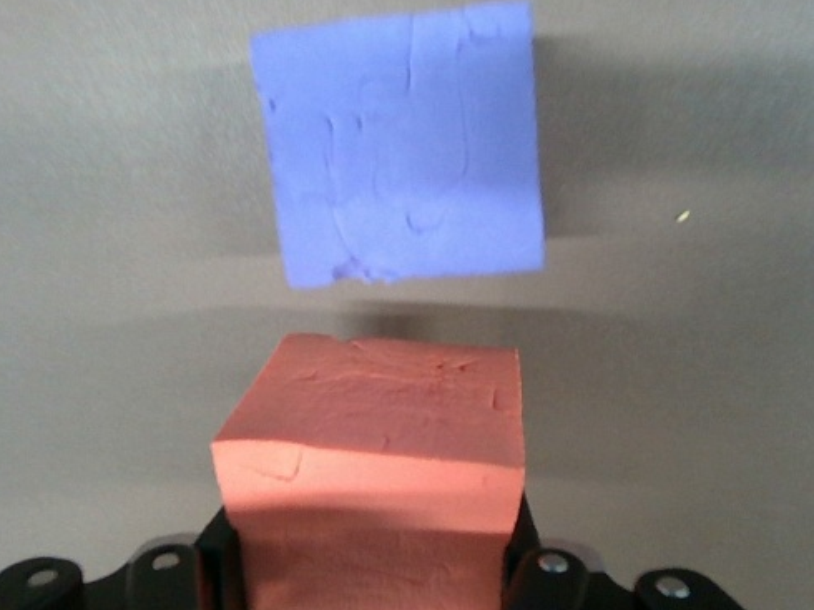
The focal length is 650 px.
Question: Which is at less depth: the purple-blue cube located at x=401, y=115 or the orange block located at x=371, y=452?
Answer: The orange block.

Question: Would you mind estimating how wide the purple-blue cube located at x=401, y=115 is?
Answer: About 0.059 meters.

